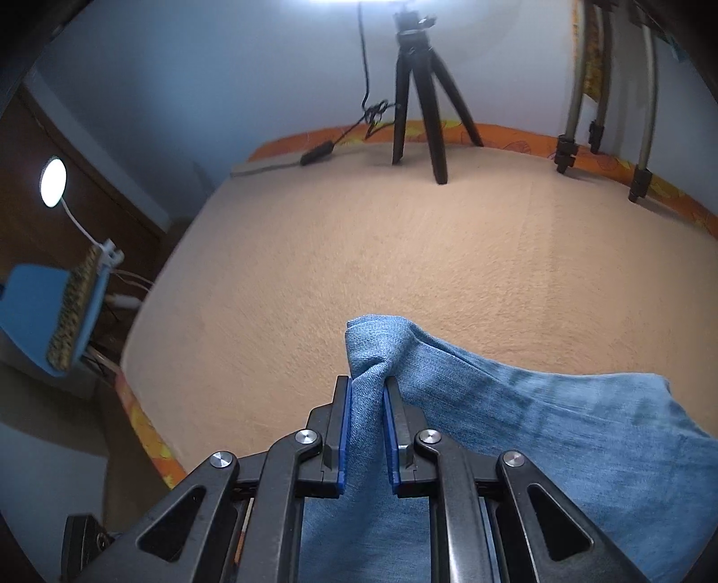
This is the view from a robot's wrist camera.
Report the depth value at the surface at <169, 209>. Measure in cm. I'd estimate 110.1 centimetres.
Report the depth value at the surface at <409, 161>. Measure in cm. I'd estimate 32.7 centimetres.
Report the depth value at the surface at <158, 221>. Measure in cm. I'd estimate 117.1 centimetres.
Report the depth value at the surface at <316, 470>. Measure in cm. I'd estimate 6.8 centimetres.
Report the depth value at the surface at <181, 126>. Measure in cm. I'd estimate 51.2 centimetres.
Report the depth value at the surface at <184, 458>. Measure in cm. I'd estimate 23.9 centimetres.
